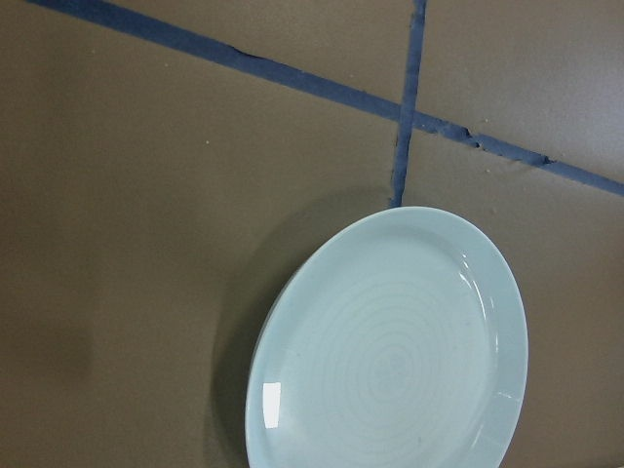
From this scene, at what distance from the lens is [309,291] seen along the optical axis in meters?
0.221

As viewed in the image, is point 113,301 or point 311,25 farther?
point 311,25

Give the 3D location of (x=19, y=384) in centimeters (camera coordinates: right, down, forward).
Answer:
(-11.0, 5.6, 17.0)

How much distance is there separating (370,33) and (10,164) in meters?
0.179

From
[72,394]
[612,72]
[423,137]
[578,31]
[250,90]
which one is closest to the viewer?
[72,394]

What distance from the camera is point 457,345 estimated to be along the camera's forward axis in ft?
0.913

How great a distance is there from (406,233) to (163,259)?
4.99 inches

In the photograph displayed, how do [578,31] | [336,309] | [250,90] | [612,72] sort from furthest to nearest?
[612,72], [578,31], [336,309], [250,90]

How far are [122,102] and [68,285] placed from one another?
7.6cm

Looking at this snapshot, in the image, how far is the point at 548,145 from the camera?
1.043 feet

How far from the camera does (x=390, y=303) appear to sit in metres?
0.251

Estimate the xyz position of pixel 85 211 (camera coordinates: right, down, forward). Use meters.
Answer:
(-0.089, -0.010, 0.178)

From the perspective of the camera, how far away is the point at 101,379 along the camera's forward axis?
0.184 metres

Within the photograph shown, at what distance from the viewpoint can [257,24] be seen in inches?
8.27

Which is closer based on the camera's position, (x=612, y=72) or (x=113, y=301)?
(x=113, y=301)

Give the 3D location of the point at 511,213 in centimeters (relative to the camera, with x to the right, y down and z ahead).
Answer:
(13.2, -1.6, 30.2)

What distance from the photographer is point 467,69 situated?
27.6 cm

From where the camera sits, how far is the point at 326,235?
0.762 ft

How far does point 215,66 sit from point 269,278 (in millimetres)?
99

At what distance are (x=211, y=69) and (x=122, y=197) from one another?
68 millimetres

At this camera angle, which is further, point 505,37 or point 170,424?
point 505,37

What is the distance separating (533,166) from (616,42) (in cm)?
14.4

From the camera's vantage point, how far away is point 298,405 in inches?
8.87
